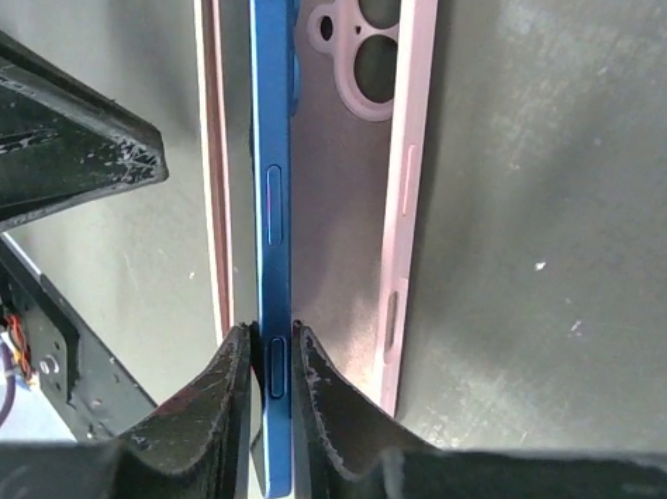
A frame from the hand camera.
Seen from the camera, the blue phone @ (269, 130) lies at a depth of 11.4 cm.
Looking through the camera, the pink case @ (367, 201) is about 15.7 cm away.
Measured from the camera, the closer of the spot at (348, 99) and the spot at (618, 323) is the spot at (618, 323).
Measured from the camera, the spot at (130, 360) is 29.2 cm away.
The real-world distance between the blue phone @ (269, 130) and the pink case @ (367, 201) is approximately 4.9 cm.
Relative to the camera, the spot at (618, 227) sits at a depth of 11.9 cm.
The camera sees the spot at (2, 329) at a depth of 36.5 cm.
